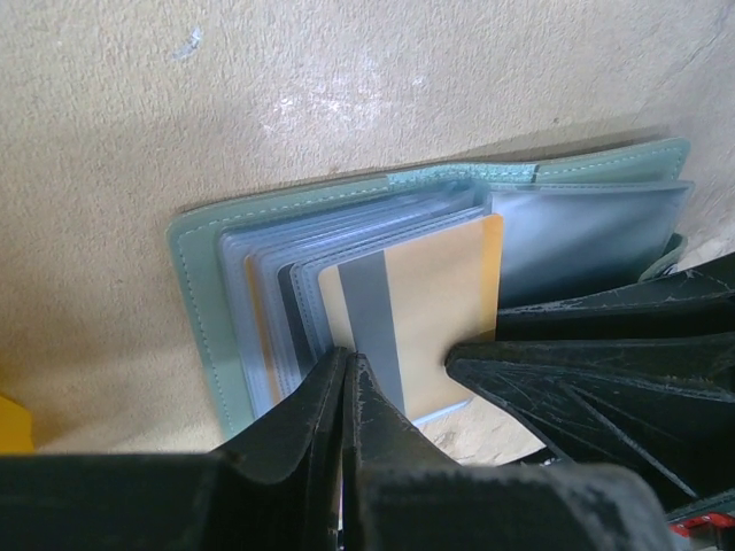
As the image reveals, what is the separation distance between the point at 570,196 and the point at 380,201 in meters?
0.064

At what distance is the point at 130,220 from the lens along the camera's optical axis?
11.6 centimetres

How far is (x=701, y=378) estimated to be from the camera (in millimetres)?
119

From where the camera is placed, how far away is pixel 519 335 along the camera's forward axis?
16.8cm

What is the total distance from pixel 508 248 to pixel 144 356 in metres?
0.115

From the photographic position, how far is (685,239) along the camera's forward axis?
0.197m

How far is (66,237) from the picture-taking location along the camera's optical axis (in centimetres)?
11.3

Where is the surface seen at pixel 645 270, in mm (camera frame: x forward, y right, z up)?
(190, 109, 2)

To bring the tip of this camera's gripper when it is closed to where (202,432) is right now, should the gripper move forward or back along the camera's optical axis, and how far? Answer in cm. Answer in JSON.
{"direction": "forward", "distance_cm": 2.2}

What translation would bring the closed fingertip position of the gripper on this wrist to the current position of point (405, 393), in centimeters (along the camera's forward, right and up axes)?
(2.3, 2.0, -1.5)

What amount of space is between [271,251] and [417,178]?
45 millimetres

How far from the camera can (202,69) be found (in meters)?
0.103

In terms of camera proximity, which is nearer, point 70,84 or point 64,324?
point 70,84

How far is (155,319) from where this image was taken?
0.135 m

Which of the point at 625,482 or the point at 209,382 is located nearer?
the point at 625,482

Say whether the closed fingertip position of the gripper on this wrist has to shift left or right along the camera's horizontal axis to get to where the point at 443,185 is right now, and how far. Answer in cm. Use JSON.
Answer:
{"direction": "right", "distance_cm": 2.8}

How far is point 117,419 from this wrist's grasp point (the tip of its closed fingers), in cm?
7.4

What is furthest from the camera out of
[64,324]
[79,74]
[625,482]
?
[64,324]

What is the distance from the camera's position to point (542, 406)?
6.27 inches

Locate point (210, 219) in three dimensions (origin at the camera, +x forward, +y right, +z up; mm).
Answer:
(122, -39, 14)

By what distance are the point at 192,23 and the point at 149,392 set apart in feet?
0.346

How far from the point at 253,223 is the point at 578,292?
0.122m

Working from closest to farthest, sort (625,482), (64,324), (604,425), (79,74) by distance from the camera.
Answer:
1. (625,482)
2. (79,74)
3. (64,324)
4. (604,425)

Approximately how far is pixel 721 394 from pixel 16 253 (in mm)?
167

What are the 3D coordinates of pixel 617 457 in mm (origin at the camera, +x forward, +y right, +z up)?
(153, 79, -57)

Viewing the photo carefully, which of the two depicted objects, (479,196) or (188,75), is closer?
(188,75)

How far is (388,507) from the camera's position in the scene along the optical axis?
0.100 ft
